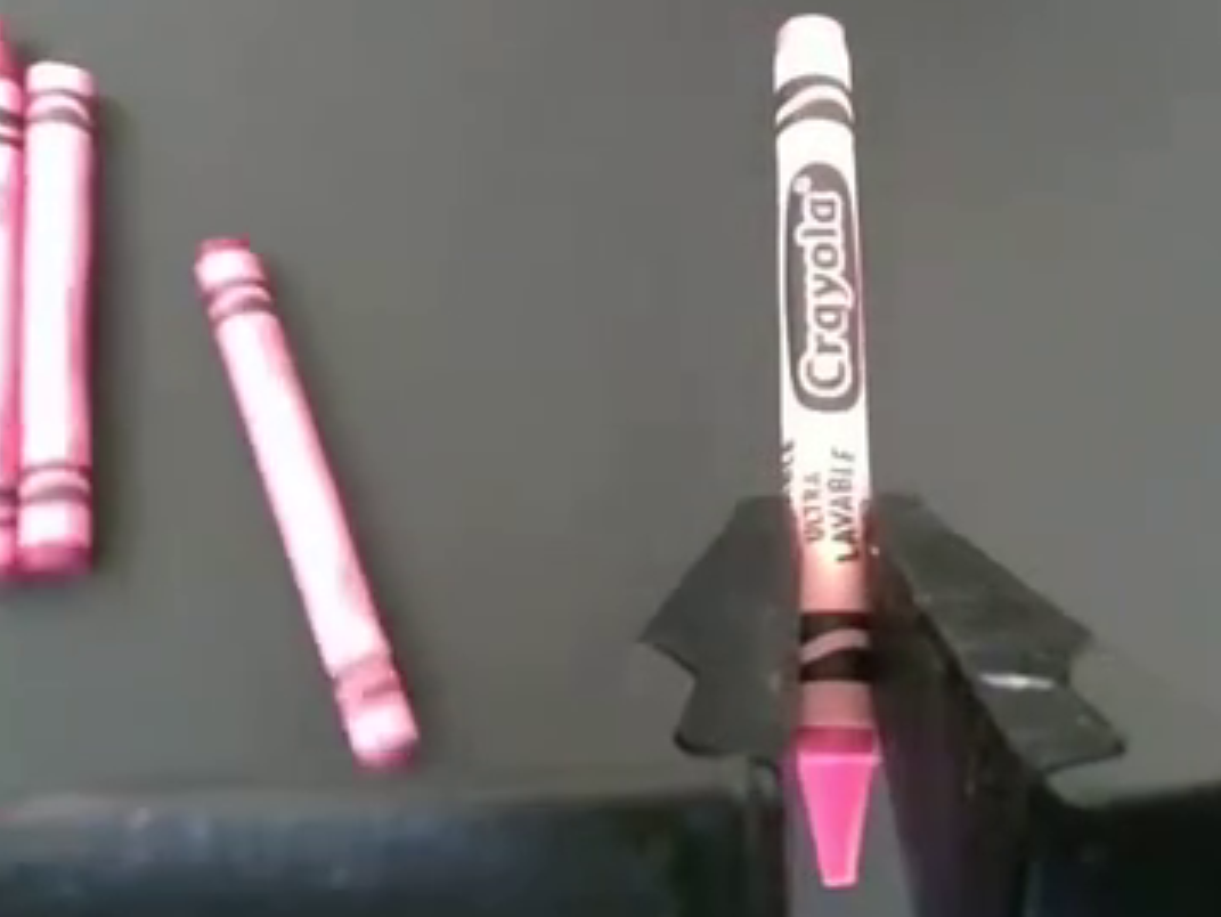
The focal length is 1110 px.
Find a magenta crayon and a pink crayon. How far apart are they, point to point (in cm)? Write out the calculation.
Magenta crayon: pixel (56, 542), depth: about 15.5 cm
Pink crayon: pixel (230, 275), depth: about 17.2 cm
Difference in the image plane: about 4.2 cm
Depth difference = 17.2 - 15.5 = 1.7 cm
Straight-line distance = sqrt(difference in the image plane^2 + depth difference^2) = sqrt(4.2^2 + 1.7^2) = 4.5 cm
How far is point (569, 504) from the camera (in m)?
0.174
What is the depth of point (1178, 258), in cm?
19.7
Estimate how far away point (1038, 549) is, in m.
0.179
